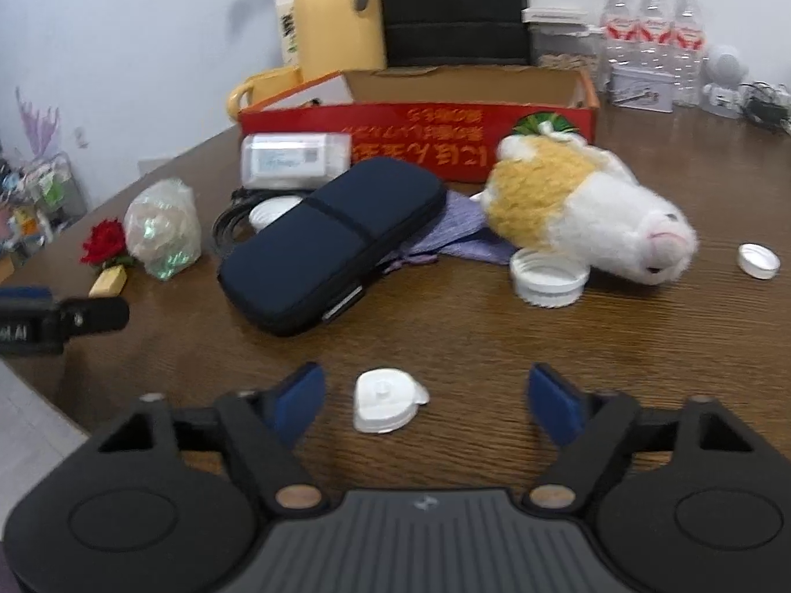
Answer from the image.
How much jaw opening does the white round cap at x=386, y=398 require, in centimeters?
3.0
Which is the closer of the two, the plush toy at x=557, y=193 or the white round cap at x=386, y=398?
white round cap
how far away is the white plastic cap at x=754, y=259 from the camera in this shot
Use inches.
8.7
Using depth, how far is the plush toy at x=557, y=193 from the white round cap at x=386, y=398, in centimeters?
12.3
